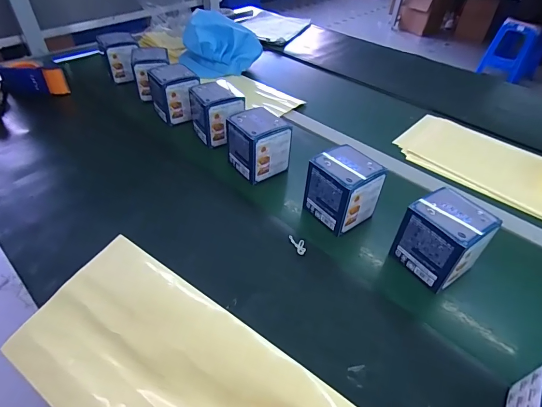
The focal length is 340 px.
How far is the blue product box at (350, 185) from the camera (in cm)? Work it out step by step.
Endpoints: (363, 153), (319, 221)
Actual size ≈ 12.1 cm
Apparent size = √((363 - 319)² + (221 - 153)²) = 81 px
Distance from the camera = focal length · actual size / apparent size = 340 · 12.1 / 81 = 50.8 cm
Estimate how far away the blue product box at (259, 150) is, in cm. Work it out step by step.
Endpoints: (257, 107), (257, 183)
Actual size ≈ 13.2 cm
Apparent size = 183 - 107 = 76 px
Distance from the camera = focal length · actual size / apparent size = 340 · 13.2 / 76 = 59.1 cm
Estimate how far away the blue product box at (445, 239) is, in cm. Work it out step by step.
Endpoints: (467, 198), (413, 274)
Actual size ≈ 12.1 cm
Apparent size = √((467 - 413)² + (274 - 198)²) = 93 px
Distance from the camera = focal length · actual size / apparent size = 340 · 12.1 / 93 = 44.2 cm
